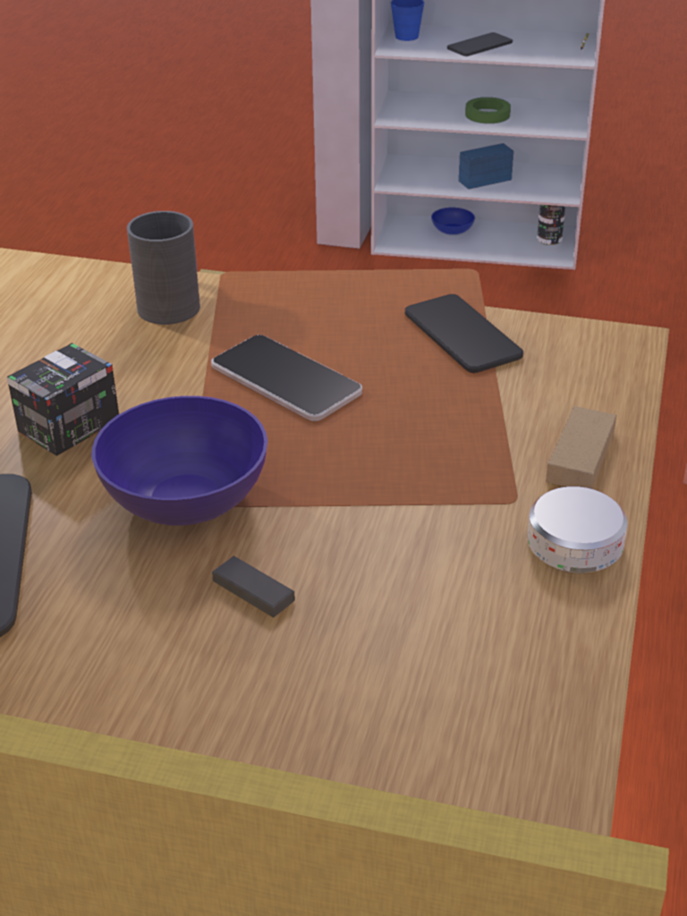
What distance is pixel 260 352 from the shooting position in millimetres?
1401

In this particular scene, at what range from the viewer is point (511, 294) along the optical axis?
317.5 centimetres

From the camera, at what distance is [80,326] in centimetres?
146.6

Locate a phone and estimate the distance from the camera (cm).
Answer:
(287, 377), 136.2 cm

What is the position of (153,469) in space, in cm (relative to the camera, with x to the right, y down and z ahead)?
(-18.1, 1.1, 123.7)

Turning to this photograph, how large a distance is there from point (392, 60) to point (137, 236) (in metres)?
2.03

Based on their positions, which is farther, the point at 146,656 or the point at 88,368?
the point at 88,368

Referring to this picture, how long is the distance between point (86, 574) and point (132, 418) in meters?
0.17

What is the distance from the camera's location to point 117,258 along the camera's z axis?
10.979 ft

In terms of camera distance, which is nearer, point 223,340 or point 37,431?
point 37,431

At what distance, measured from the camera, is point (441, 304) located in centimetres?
147.8

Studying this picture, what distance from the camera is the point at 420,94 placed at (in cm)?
328.9

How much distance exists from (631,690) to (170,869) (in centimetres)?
166.4

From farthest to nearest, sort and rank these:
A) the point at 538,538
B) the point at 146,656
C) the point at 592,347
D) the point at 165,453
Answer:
1. the point at 592,347
2. the point at 165,453
3. the point at 538,538
4. the point at 146,656

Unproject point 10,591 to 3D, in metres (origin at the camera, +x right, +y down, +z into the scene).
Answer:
(-0.283, 0.114, 1.103)

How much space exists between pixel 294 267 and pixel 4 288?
1801mm

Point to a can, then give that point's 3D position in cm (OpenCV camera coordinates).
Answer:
[577, 530], at (20.2, 6.2, 112.1)

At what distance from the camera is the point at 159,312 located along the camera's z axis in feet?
4.79

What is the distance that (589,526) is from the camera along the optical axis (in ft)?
3.69
